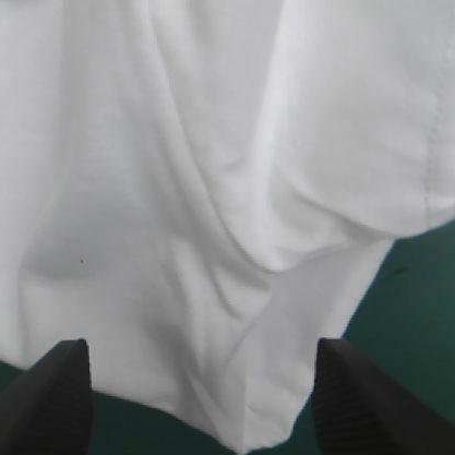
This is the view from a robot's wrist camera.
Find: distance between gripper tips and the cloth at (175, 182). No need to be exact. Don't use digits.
Two inches
